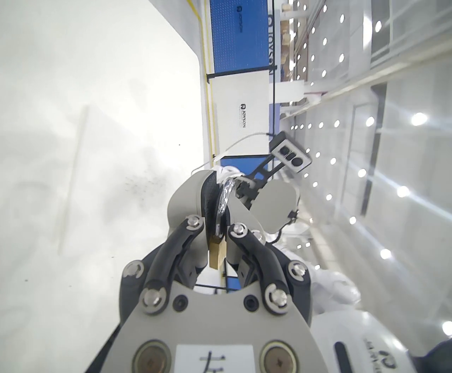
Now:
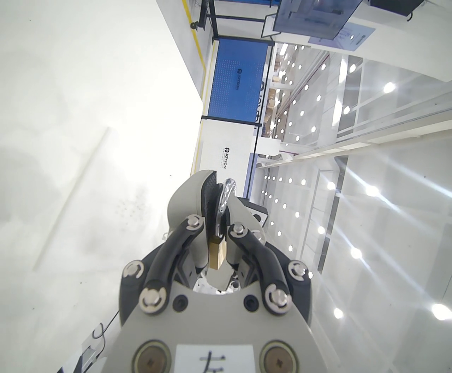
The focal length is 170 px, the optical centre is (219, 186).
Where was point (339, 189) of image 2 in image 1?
[379, 124]
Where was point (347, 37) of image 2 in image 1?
out of view
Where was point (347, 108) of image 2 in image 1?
[378, 23]
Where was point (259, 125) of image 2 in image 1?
[274, 68]
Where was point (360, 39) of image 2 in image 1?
out of view
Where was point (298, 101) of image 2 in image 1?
[318, 28]
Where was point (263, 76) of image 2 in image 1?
[268, 8]
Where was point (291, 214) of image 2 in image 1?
[326, 162]
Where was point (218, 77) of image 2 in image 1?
[217, 23]
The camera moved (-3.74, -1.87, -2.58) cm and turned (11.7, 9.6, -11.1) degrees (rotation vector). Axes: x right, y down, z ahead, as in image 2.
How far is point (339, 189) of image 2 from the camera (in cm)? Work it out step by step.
Match in image 1: (379, 124)
Lens distortion: too large to triangulate
Estimated depth ~ 454.7 cm
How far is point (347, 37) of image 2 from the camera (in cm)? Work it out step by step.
Match in image 1: out of view, so can't triangulate
Estimated depth ~ 235.1 cm
